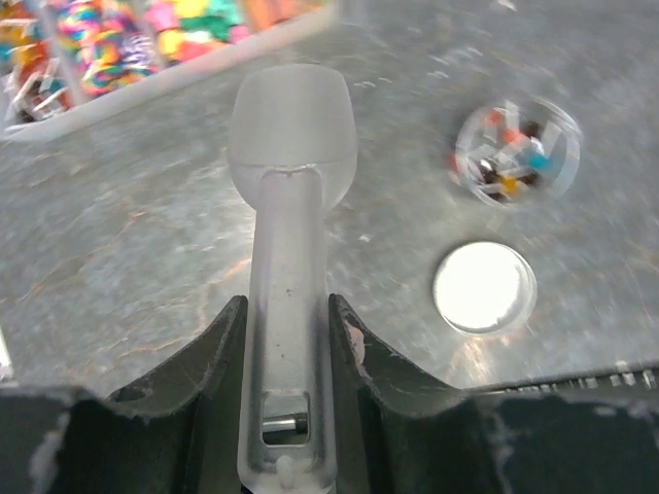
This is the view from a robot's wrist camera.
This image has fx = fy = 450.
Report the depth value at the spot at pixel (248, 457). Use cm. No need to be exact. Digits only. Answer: 11
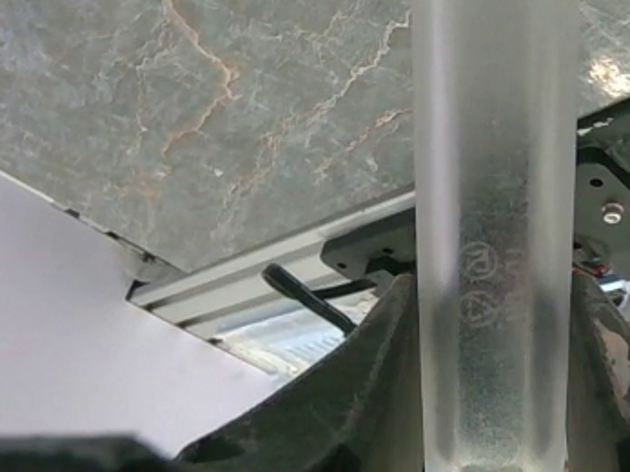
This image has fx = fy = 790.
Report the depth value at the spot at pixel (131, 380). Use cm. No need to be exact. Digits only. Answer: 63
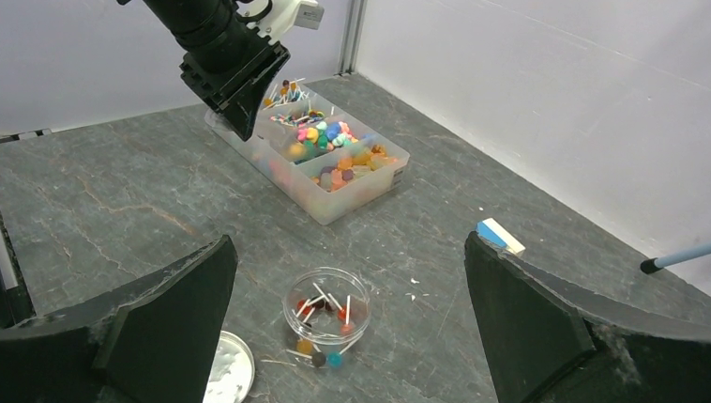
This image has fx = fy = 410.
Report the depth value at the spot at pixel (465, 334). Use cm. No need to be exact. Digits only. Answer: 45
